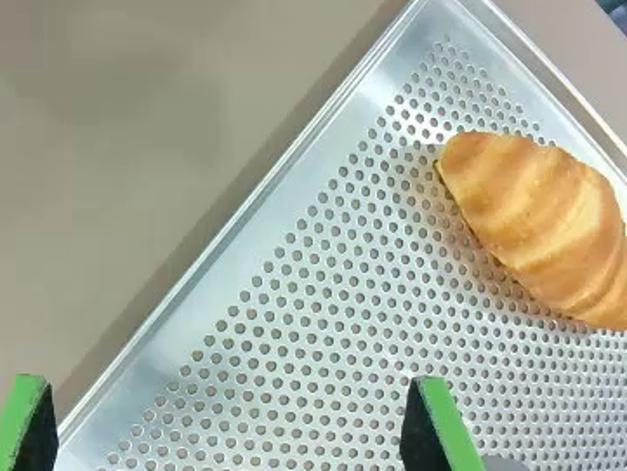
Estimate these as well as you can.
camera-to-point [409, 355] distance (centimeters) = 29.0
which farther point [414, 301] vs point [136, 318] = point [414, 301]
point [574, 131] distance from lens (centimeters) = 33.7
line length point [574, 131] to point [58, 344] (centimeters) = 29.0
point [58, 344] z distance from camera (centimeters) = 24.2
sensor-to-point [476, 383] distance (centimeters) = 30.1
